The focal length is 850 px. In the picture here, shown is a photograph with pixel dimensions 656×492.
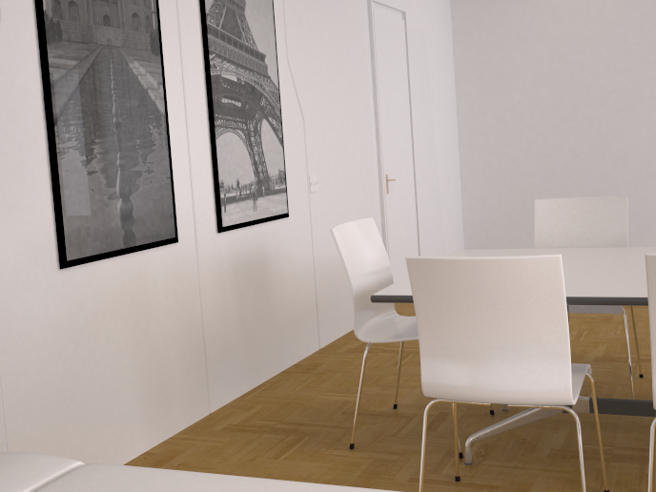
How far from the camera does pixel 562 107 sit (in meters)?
8.53

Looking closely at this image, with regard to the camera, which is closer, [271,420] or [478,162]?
[271,420]

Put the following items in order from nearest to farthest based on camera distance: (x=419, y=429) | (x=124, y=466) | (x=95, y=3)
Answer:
(x=124, y=466) → (x=95, y=3) → (x=419, y=429)

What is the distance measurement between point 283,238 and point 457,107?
15.0 ft

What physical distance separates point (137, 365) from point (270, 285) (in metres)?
1.24

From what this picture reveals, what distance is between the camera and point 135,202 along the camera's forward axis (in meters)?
3.70

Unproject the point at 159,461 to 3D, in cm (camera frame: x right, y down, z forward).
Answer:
(-71, 91, 365)

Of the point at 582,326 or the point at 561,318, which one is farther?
the point at 582,326

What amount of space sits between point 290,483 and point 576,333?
4536mm

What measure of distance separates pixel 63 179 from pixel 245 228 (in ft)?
4.66

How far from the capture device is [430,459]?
343 cm

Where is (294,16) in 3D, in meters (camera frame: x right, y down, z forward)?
(-0.21, -1.41, 5.14)

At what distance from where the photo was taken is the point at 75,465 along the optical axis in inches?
49.0

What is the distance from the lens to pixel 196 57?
4164 millimetres

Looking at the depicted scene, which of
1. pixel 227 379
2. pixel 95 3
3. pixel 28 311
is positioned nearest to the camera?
pixel 28 311

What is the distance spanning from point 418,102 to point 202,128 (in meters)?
3.96

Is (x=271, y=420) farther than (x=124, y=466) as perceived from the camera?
Yes

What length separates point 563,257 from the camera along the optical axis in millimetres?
3694

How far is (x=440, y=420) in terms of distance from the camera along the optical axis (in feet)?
12.8

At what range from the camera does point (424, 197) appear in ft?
26.0

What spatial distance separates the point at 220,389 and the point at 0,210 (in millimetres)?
1682

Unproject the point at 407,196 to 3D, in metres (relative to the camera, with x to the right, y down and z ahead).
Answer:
(0.70, -0.43, 7.42)

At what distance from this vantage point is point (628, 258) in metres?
3.54
